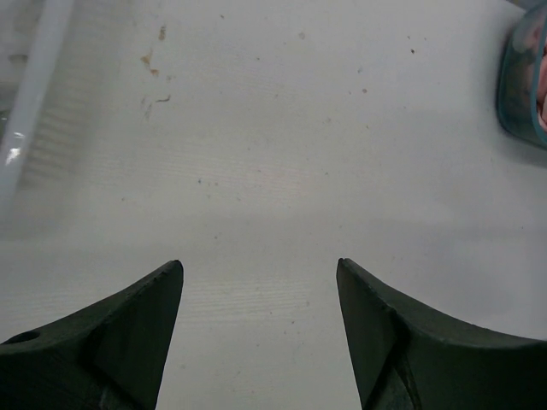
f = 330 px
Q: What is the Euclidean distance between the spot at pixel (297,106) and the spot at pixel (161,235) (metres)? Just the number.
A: 0.216
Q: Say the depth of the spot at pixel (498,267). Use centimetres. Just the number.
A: 56.3
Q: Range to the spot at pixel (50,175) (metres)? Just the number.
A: 0.303
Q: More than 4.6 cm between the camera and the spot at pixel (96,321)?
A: Yes.
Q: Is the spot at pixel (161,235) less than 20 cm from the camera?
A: No.
